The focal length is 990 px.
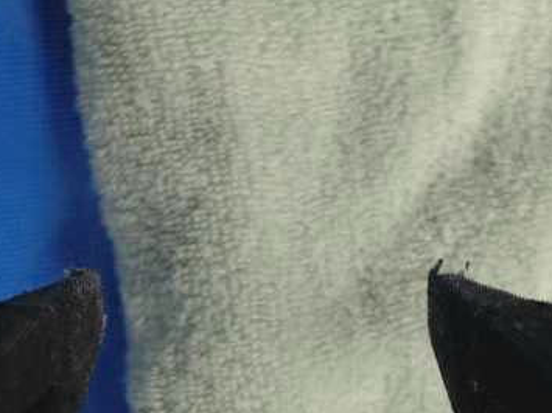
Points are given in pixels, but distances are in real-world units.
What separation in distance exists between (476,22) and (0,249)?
0.130 m

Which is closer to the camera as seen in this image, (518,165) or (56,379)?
(56,379)

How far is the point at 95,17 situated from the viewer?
21.7 centimetres

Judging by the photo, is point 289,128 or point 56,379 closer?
point 56,379

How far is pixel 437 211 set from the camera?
25.1cm

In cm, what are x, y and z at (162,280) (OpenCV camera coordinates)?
(-2.6, 1.7, 22.2)

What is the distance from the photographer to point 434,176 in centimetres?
25.1

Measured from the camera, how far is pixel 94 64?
0.718 ft

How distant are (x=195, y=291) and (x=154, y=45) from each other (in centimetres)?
5.5

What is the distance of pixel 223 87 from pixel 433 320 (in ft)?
0.279

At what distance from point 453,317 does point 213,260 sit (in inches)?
3.25

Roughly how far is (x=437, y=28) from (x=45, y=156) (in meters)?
0.101

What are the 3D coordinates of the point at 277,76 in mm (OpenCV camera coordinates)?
(0, -30, 231)

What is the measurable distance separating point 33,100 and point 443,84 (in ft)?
0.331

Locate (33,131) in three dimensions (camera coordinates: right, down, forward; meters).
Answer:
(-0.055, -0.017, 0.224)

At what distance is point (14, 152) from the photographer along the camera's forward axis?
22.3 cm

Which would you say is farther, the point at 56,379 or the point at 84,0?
the point at 84,0

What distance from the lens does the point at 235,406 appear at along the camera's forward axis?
225 millimetres

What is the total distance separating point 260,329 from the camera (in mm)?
227

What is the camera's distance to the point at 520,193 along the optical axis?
26.2 centimetres

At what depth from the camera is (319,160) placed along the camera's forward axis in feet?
0.774
